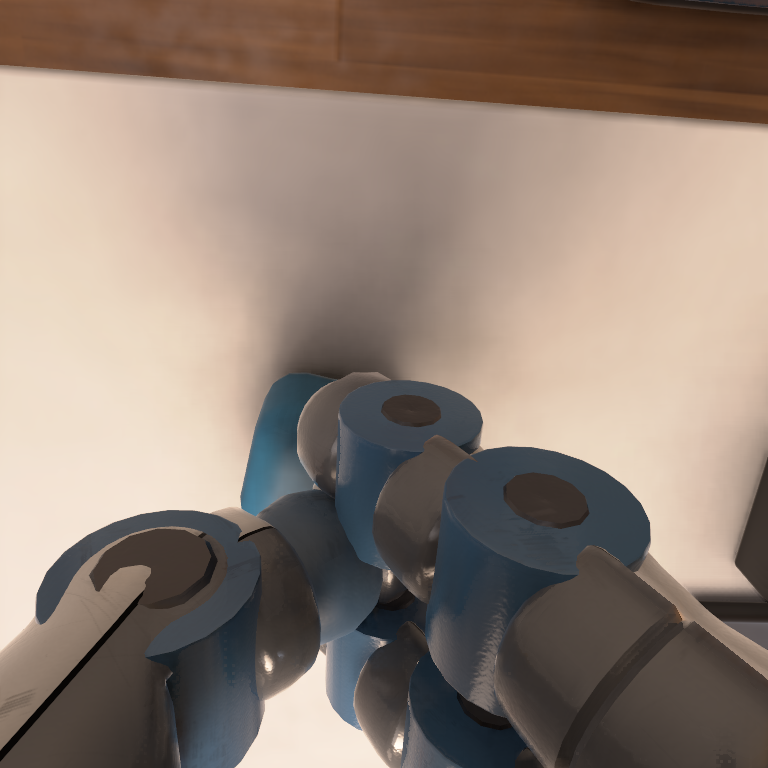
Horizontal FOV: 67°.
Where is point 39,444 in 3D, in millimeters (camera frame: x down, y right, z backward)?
(15, -86, -144)

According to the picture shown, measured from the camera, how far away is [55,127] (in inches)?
4.54

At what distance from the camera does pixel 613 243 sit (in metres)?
0.13

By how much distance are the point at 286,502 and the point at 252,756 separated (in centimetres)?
15.4

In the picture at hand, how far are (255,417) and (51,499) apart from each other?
0.06m

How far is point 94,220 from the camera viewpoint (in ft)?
0.40

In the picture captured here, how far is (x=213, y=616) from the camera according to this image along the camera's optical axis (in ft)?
0.22

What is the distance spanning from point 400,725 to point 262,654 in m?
0.02

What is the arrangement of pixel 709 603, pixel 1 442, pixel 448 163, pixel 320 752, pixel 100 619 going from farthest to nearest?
pixel 320 752 > pixel 709 603 > pixel 1 442 > pixel 448 163 > pixel 100 619

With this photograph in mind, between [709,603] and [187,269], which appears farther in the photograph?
[709,603]

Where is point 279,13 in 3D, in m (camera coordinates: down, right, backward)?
(-0.479, -0.135, -0.743)

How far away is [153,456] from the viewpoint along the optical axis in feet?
0.48

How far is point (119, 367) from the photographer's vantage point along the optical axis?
0.14 metres

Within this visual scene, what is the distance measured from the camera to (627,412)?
147 mm

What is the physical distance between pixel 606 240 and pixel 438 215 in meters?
0.04

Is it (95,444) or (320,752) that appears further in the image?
(320,752)

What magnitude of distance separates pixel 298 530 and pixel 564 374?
0.08m

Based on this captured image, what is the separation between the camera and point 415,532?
0.230 feet

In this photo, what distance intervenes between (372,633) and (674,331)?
0.10 metres

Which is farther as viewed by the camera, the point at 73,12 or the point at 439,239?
the point at 73,12

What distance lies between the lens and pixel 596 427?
0.15 m

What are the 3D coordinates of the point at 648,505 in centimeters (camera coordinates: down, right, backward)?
(3.4, 7.3, -16.0)

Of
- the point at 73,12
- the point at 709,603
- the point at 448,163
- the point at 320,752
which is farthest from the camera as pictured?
the point at 73,12
